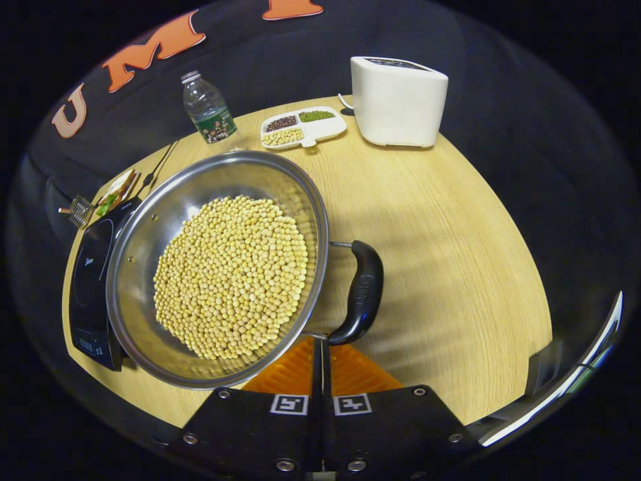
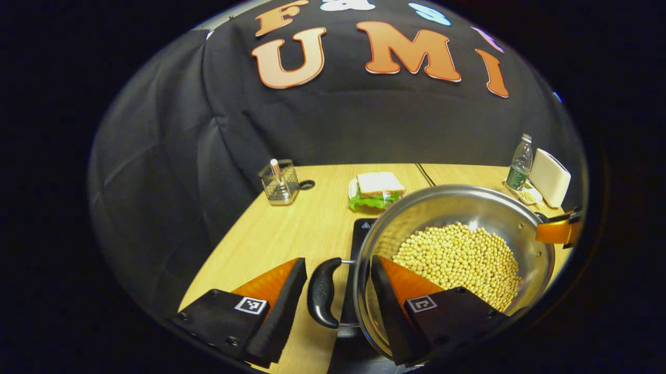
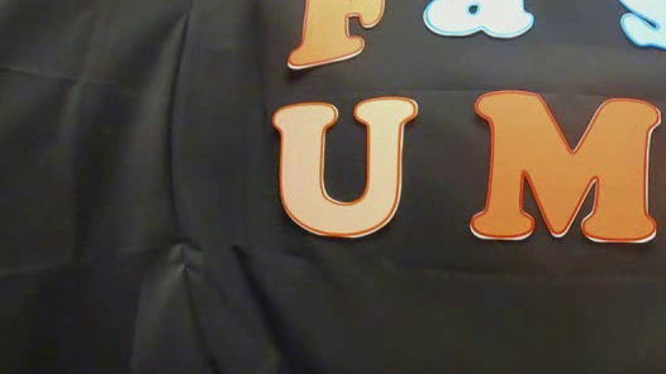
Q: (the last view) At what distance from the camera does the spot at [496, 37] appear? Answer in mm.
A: 695 mm
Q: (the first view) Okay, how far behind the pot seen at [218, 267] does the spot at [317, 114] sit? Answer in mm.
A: 143 mm
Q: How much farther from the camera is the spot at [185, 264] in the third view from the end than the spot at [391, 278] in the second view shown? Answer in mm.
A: 116 mm
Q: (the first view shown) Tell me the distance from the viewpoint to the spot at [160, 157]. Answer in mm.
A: 430 mm
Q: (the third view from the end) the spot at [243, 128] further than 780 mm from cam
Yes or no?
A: no
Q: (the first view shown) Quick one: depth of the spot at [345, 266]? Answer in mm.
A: 195 mm
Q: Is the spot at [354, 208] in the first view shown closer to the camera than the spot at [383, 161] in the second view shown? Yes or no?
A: yes
